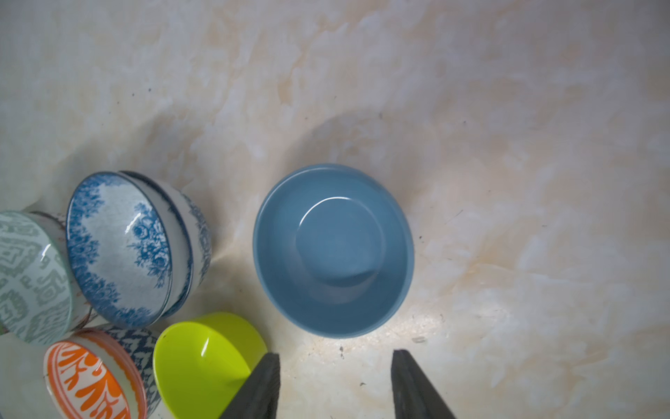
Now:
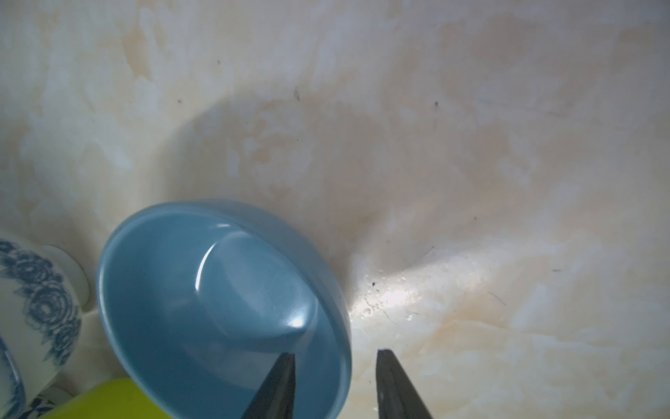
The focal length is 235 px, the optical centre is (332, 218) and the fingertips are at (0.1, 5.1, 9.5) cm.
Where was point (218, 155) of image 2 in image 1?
[325, 150]
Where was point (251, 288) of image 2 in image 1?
[335, 239]
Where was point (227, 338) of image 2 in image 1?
[313, 277]
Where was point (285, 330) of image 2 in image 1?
[355, 272]
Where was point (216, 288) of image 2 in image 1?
[309, 240]
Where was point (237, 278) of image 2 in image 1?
[327, 231]
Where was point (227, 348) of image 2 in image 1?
[314, 282]
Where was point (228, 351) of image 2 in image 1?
[315, 284]
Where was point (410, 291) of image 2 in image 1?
[446, 242]
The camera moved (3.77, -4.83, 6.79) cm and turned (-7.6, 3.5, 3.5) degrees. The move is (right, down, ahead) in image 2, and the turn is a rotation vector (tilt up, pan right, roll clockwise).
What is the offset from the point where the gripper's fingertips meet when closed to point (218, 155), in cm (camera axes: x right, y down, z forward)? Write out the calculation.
Match in image 1: (325, 150)
Lens distortion: small
With the camera's turn undone = (325, 150) rotated by (7.6, -3.5, -3.5) degrees = (305, 115)
Shift in x = 305 - 218 = 87 px
Pixels from centre = 305 - 332 = -27 px
Depth = (focal length · move right - pixels from centre · move ahead) / shift = (235 · 3.77 - (-27) · 6.79) / 87 = (885.95 - (-183.33)) / 87 = 1069.28 / 87 = 12.3 cm
Right of the camera ≈ -5.9 cm
Down from the camera ≈ -3.1 cm
Offset = (right, down, depth) - fingertips = (-5.9, -3.1, 12.3) - (0.1, 5.1, 9.5) = (-6.0, -8.2, 2.8) cm
Is that point where the fingertips would close? no
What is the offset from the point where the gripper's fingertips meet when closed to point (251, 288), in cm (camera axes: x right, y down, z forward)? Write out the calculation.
Match in image 1: (335, 239)
Lens distortion: small
With the camera's turn undone = (335, 239) rotated by (7.6, -3.5, -3.5) degrees = (321, 208)
Shift in y = 208 - 288 = -80 px
Pixels from centre = 208 - 218 = -10 px
Depth = (focal length · move down - pixels from centre · move ahead) / shift = (235 · (-4.83) - (-10) · 6.79) / (-80) = (-1135.05 - (-67.9)) / (-80) = -1067.15 / (-80) = 13.3 cm
Right of the camera ≈ -4.6 cm
Down from the camera ≈ 3.7 cm
Offset = (right, down, depth) - fingertips = (-4.6, 3.7, 13.3) - (0.1, 5.1, 9.5) = (-4.7, -1.4, 3.8) cm
Is that point where the fingertips would close? no
